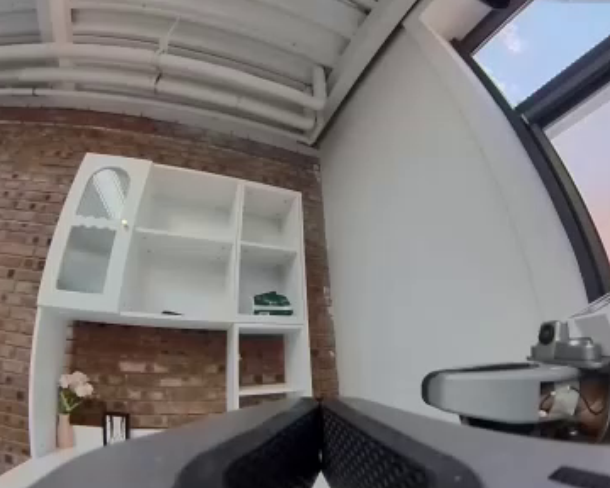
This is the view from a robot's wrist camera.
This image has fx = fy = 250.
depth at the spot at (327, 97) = 171.2 centimetres.
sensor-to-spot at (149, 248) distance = 107.3 centimetres.
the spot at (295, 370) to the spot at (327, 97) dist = 175.5 centimetres.
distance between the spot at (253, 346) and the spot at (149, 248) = 68.9 centimetres.
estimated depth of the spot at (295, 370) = 105.3 centimetres.
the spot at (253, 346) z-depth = 123.1 centimetres.
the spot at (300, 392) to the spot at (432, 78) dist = 155.7 centimetres.
